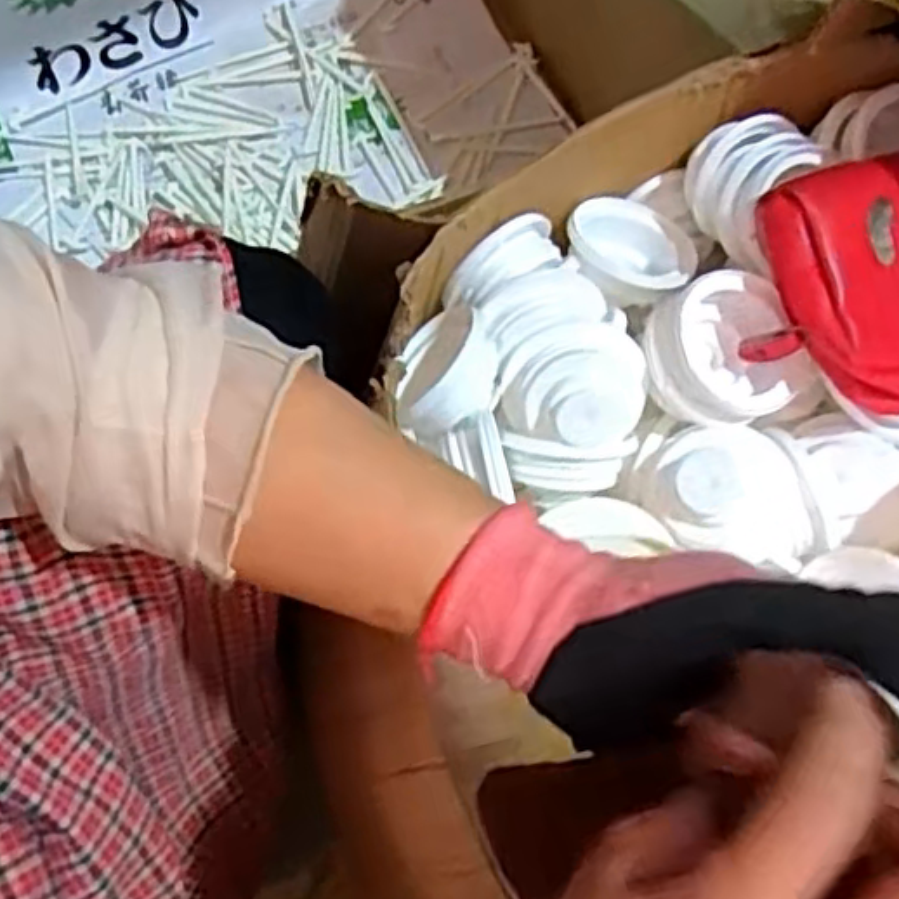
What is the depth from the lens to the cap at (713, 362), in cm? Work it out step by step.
Edges: (698, 276), (766, 418)
Physical span across the view ≈ 8.1 cm
Apparent span = √((766 − 698)² + (418 − 276)²) = 157 px
Focal length ≈ 1000 px
Depth = focal length × physical span / apparent span = 1000 × 8.1 / 157 = 51.6 cm
